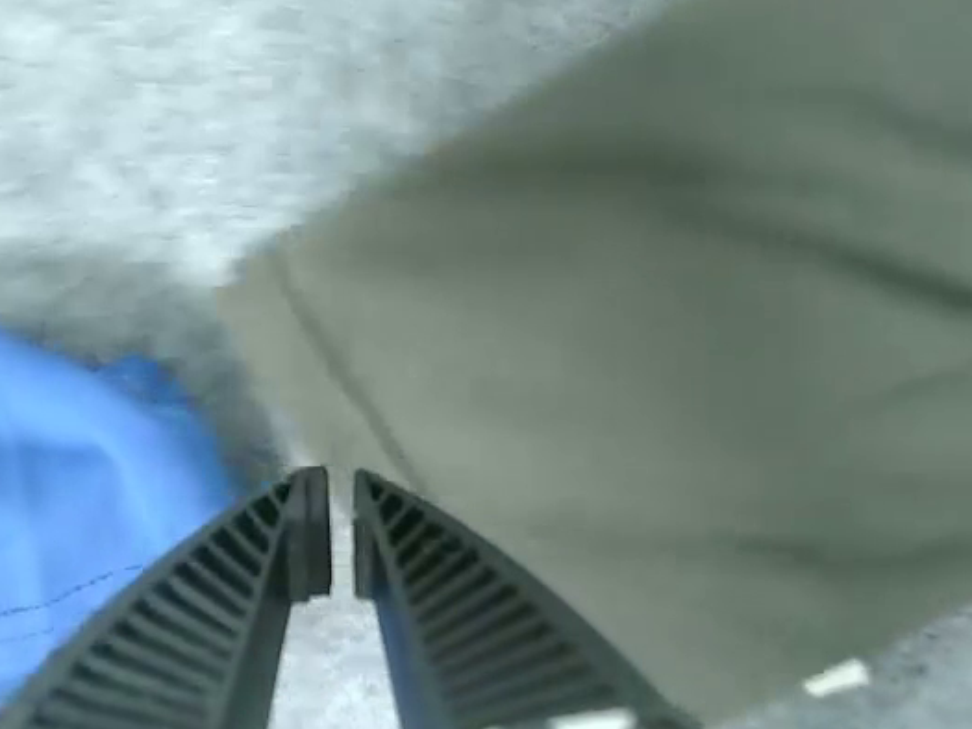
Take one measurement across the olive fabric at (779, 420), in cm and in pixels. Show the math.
True size: about 16.0 cm
Edge pixels: (572, 71), (904, 632)
Size in the image = sqrt((904 - 572)^2 + (632 - 71)^2) = 652 px
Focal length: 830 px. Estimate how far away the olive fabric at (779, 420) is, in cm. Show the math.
Depth = focal length * true size / size in the image = 830 * 16.0 / 652 = 20.4 cm
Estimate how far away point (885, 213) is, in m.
0.196
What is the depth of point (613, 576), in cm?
21.4
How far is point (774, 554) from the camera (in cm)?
20.8
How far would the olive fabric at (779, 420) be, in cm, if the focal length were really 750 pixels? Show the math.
Depth = focal length * true size / size in the image = 750 * 16.0 / 652 = 18.4 cm
